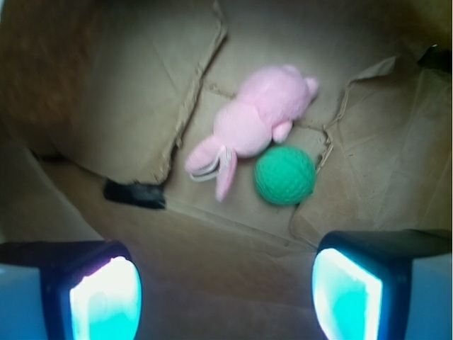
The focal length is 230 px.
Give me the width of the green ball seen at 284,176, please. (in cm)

3.8 cm

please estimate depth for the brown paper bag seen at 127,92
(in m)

0.178 m

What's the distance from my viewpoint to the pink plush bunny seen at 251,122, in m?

0.137 m

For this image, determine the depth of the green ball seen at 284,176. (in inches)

5.5 in

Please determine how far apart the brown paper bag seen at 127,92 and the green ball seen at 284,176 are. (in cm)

13.3 cm

